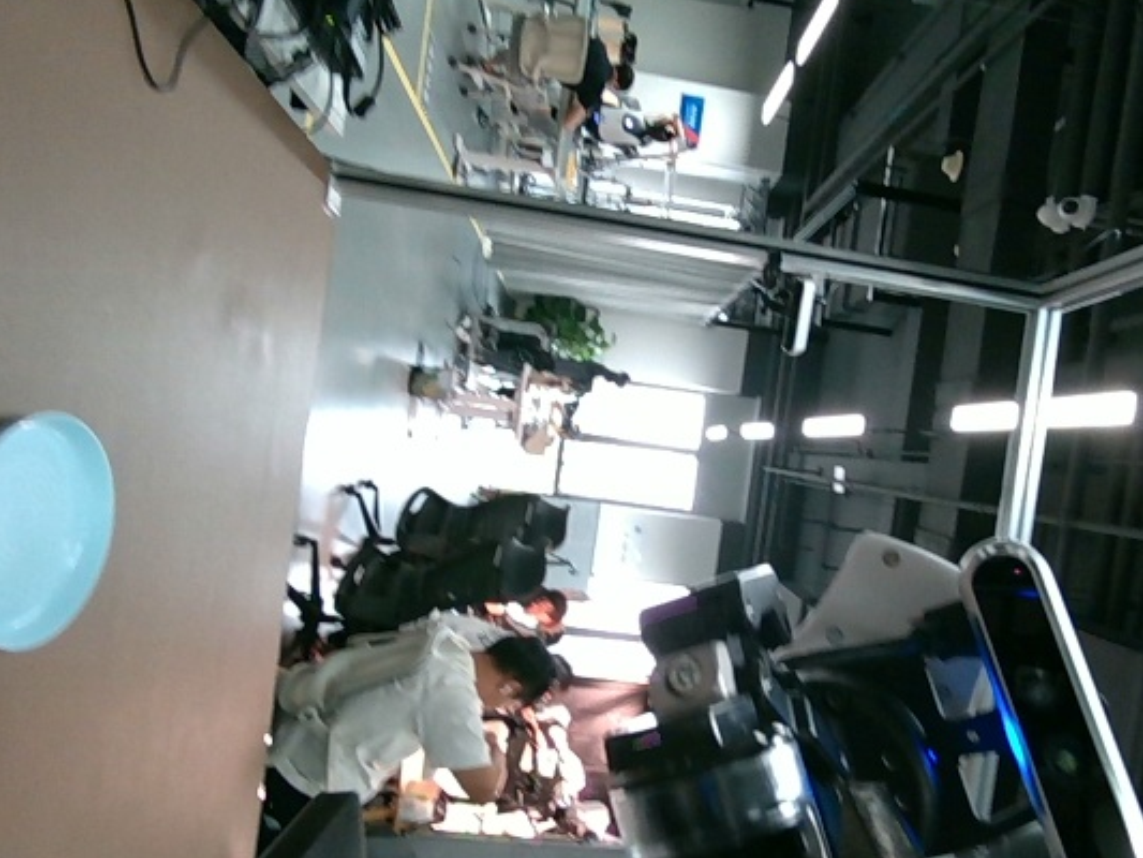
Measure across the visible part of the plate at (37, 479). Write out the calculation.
True size ≈ 18.3 cm
Edge pixels: (38, 415), (38, 646)
Apparent size = 646 - 415 = 231 px
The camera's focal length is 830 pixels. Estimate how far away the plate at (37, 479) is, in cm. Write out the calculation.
Distance = focal length × true size / apparent size = 830 × 18.3 / 231 = 65.8 cm
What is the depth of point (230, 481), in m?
1.01
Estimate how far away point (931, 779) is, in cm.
22.6
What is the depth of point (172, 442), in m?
0.86
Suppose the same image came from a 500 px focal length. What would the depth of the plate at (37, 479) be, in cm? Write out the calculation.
Distance = focal length × true size / apparent size = 500 × 18.3 / 231 = 39.6 cm
